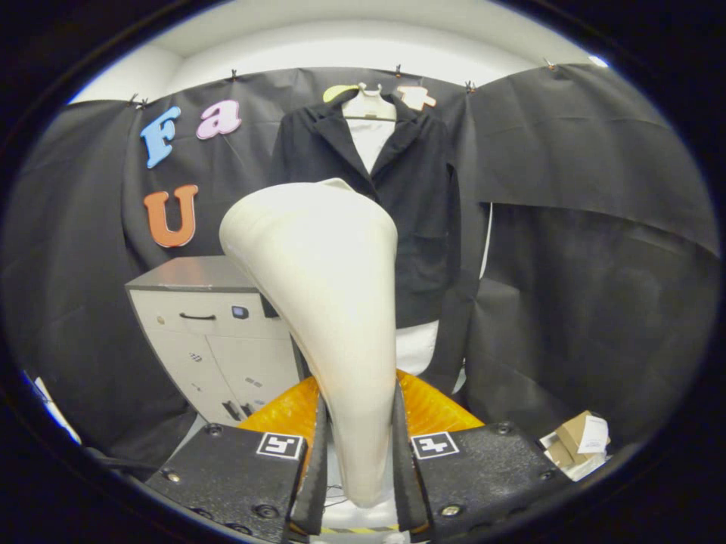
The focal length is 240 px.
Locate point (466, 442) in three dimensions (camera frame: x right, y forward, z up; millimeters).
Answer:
(34, 55, -65)

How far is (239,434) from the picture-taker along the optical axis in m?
0.057

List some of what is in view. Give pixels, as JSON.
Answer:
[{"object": "white hanger", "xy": [368, 105]}, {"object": "black jacket", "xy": [417, 196]}, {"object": "grey cabinet", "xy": [214, 340]}]

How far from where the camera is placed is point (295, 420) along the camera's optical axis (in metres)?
0.080

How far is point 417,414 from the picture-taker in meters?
0.086

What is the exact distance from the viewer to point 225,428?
0.058 meters

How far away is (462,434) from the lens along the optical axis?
0.197 feet

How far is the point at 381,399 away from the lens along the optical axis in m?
0.097

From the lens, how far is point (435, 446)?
5.6 cm

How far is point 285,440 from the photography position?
0.059 metres
